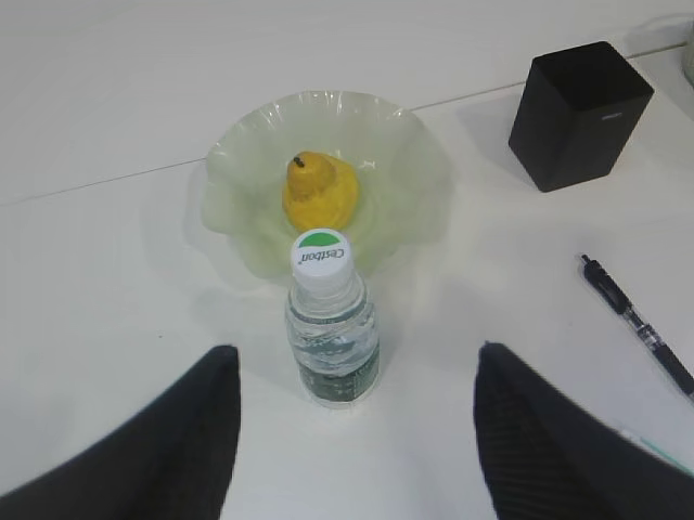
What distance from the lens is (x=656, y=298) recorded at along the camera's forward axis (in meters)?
0.442

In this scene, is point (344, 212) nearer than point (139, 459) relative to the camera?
No

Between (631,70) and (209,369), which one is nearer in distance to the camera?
(209,369)

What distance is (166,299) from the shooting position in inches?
18.22

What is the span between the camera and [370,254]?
46.9 cm

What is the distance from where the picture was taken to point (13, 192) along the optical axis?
54.1 centimetres

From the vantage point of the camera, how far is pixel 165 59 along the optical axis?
25.58 inches

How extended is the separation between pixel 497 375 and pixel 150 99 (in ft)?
1.962

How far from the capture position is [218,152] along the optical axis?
481 mm

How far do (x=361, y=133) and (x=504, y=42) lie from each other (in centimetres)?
24.6

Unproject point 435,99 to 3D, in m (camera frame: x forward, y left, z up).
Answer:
(0.590, -0.096, 0.157)

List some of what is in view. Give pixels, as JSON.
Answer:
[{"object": "upright clear water bottle", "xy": [331, 330]}]

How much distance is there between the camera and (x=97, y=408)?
1.353 feet

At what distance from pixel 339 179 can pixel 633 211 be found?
0.273m

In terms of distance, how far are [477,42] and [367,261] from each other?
33.6 cm

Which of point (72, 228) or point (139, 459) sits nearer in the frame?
point (139, 459)

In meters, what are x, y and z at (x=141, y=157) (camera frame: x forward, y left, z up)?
(0.561, 0.216, 0.088)

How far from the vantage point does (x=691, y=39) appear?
57.9 cm
